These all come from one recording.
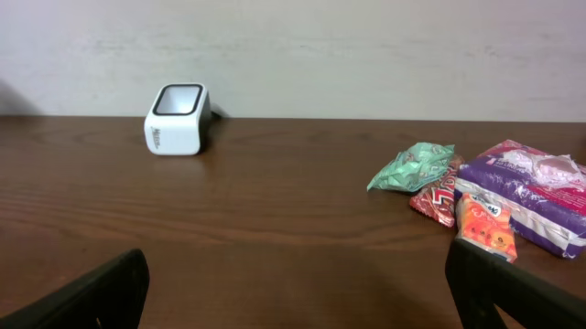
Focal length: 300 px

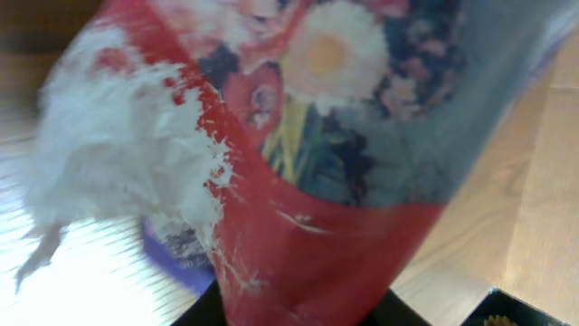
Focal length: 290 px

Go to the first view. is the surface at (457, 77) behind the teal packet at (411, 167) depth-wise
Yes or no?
Yes
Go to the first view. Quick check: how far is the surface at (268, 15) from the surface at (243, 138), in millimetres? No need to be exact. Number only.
222
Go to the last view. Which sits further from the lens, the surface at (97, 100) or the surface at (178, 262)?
surface at (178, 262)
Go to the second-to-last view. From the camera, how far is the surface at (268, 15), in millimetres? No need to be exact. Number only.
526
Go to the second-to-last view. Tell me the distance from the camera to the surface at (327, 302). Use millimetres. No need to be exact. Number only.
264
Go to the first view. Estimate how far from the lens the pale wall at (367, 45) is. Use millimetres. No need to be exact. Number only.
541
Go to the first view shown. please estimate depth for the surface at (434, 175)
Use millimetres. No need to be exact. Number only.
379
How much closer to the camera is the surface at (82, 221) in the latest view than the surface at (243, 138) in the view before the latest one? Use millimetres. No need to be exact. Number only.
421
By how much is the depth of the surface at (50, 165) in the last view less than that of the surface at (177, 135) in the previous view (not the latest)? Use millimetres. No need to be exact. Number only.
359
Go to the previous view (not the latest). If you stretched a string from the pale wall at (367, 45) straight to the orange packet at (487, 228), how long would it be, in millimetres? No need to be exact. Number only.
378
